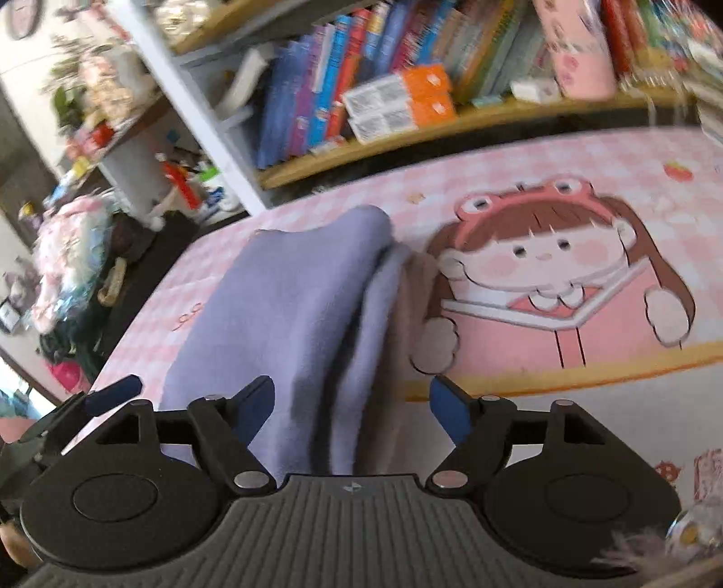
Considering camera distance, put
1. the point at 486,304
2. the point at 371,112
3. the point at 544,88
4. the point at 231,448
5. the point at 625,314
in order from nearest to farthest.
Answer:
1. the point at 231,448
2. the point at 625,314
3. the point at 486,304
4. the point at 544,88
5. the point at 371,112

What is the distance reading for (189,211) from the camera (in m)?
0.705

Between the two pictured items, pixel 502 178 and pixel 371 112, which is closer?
pixel 502 178

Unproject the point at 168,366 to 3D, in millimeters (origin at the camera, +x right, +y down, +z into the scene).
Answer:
(-207, 74, 344)

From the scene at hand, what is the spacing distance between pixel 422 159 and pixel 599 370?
39.2cm

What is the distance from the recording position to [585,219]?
0.730 feet

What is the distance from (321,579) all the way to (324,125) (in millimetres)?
564

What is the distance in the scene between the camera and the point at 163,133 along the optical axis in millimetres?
796

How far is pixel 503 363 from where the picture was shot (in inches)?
7.09

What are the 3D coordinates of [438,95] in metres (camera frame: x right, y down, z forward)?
(0.116, -0.268, 0.370)

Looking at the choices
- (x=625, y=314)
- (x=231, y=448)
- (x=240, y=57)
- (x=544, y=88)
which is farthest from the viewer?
(x=240, y=57)

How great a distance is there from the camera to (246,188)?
524mm

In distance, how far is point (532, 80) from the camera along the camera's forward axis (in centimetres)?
32.7

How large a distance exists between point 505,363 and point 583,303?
0.222 ft

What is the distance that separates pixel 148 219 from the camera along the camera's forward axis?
1.980 feet

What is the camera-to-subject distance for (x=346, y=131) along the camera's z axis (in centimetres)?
48.9

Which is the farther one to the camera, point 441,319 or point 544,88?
point 544,88

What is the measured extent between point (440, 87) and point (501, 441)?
0.433 meters

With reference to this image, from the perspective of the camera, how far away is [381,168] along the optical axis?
0.487 m

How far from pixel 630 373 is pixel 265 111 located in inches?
23.79

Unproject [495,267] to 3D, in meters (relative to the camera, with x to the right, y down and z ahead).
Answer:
(0.109, -0.025, 0.235)

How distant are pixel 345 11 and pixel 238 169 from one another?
1.001ft

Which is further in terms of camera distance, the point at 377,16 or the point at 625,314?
the point at 377,16
